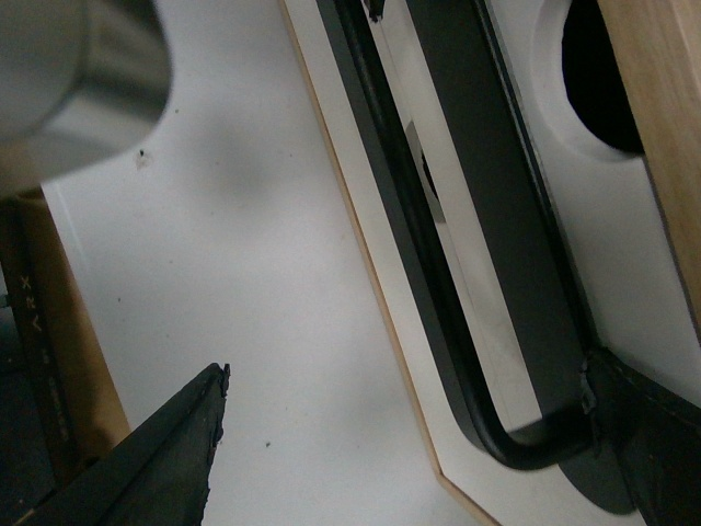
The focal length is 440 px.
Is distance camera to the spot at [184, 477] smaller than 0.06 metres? no
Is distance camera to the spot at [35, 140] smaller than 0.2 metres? yes
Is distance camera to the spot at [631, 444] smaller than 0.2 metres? yes
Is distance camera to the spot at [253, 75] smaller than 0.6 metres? yes
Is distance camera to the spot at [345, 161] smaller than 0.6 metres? yes
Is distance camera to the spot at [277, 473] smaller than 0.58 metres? yes
